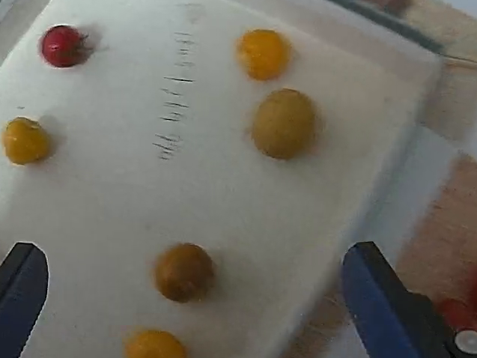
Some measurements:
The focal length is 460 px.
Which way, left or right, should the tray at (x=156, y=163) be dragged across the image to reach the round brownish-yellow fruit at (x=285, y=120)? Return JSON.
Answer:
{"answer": "right"}
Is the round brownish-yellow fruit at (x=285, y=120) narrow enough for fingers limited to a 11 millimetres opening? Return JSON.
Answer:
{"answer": false}
